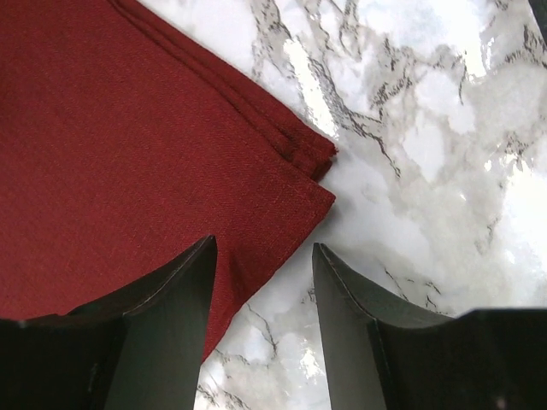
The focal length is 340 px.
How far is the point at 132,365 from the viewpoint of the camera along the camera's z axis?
6.6 cm

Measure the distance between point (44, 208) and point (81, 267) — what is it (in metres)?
0.048

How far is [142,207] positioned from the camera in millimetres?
187

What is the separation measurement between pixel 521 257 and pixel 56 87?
0.828ft

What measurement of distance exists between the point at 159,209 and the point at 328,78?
11.0cm

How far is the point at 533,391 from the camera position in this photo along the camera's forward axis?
0.028 metres

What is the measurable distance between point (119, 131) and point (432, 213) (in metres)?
0.165

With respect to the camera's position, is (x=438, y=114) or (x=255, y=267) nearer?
(x=438, y=114)

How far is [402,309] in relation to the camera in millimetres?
75

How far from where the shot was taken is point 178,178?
17.5 cm

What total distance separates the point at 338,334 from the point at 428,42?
11.4cm

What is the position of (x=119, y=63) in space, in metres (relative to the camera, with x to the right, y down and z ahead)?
(-0.084, -0.078, 0.178)

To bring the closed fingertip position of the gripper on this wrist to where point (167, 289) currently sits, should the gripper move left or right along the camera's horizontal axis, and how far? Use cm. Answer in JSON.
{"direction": "left", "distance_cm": 2.3}

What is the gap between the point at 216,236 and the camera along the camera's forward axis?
170mm

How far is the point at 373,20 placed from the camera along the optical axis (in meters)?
0.134

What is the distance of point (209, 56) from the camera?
0.519 feet

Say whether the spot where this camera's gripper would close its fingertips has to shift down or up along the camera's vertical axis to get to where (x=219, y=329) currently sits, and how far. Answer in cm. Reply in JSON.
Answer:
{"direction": "down", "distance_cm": 4.5}

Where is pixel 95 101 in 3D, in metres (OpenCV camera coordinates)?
(-0.103, -0.061, 0.189)

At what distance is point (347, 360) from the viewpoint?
74mm

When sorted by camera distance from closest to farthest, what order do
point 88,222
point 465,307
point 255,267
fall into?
point 465,307, point 255,267, point 88,222

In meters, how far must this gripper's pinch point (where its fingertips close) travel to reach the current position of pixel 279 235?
0.012

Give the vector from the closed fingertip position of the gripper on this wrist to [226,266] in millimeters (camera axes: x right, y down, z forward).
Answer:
(-19, 10, 20)

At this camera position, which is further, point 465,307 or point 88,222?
point 88,222

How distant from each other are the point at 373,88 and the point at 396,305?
9.4 cm

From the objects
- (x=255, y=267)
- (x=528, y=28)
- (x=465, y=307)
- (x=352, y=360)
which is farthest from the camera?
(x=255, y=267)

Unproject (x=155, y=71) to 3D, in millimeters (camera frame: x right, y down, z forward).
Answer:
(-62, -71, 171)

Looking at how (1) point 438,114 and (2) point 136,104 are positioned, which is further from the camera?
(2) point 136,104
